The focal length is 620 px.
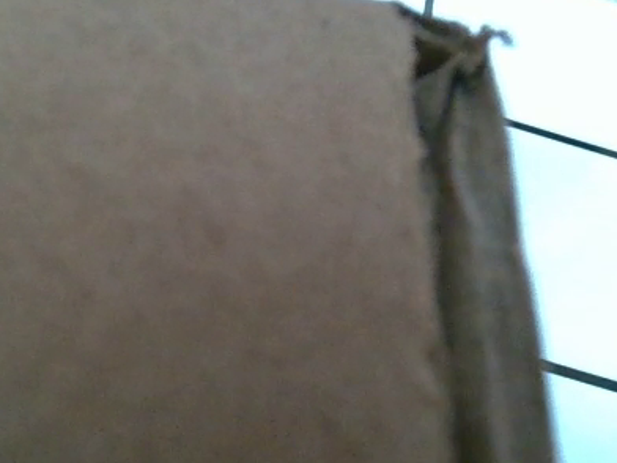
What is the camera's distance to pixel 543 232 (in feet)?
0.778

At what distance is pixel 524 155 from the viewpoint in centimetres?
25.2

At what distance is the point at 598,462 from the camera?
0.648 ft

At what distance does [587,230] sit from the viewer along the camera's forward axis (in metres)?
0.242

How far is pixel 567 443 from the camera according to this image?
0.198m

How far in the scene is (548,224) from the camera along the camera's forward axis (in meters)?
0.239

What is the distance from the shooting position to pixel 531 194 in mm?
244

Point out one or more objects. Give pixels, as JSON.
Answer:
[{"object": "paper box", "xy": [77, 265]}]

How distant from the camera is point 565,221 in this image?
0.795 ft
